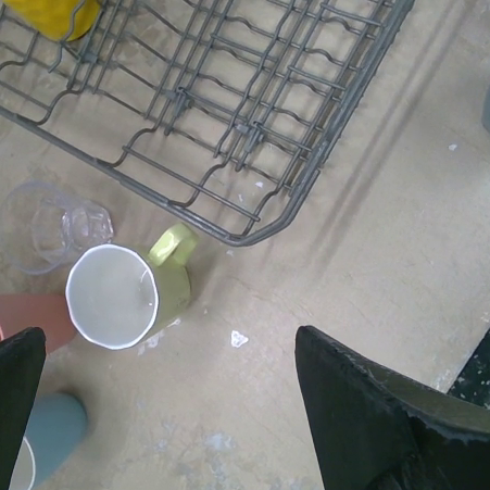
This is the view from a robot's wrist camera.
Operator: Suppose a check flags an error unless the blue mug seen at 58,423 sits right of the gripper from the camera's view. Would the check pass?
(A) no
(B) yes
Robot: (A) no
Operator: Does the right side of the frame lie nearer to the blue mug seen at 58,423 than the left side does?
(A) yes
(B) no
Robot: (B) no
